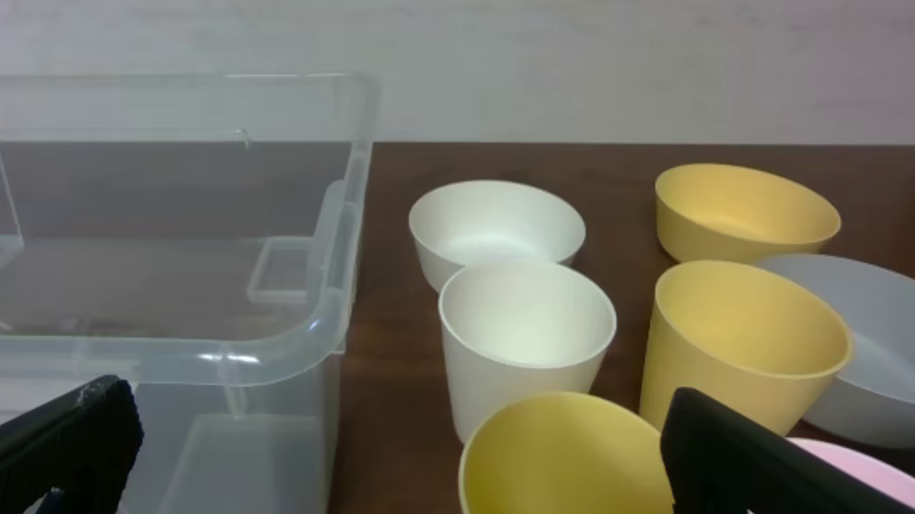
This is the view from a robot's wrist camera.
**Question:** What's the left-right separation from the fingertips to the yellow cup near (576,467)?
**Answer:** 6.6 cm to the right

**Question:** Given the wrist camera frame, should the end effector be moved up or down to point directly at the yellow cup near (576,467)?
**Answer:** down

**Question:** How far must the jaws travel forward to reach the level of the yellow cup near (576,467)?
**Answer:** about 7.3 cm

